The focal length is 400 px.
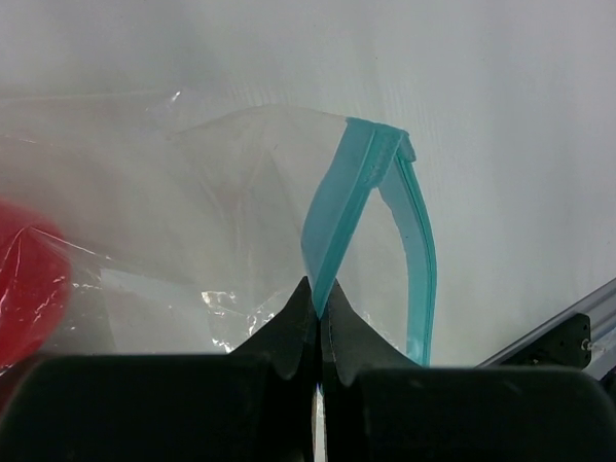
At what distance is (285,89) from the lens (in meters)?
0.26

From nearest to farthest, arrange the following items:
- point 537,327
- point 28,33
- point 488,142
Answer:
1. point 28,33
2. point 488,142
3. point 537,327

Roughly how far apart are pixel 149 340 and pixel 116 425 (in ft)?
0.81

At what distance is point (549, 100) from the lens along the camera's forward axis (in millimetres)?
356

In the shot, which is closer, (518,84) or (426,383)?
(426,383)

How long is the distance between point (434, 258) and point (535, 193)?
0.13 meters

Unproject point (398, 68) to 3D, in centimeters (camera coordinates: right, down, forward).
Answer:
(6.5, -11.6, 28.5)

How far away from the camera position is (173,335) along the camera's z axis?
260 mm

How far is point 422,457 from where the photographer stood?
0.094ft

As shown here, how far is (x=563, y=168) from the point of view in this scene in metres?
0.38

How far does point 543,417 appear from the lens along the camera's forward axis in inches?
1.18

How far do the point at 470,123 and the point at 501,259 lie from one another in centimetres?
13.4

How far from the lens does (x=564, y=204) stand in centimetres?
39.5

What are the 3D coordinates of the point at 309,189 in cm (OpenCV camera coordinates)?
(0.1, -2.8, 27.7)

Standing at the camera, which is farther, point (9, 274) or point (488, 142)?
point (488, 142)

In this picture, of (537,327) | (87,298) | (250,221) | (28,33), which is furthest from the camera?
(537,327)

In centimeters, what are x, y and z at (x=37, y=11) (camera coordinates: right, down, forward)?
(-13.2, -10.7, 19.8)

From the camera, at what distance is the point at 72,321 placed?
0.23 m

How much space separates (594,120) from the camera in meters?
0.39

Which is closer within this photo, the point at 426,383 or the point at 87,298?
the point at 426,383

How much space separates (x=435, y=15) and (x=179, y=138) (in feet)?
0.67

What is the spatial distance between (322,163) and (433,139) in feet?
0.32

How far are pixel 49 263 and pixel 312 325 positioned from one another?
19.1 centimetres
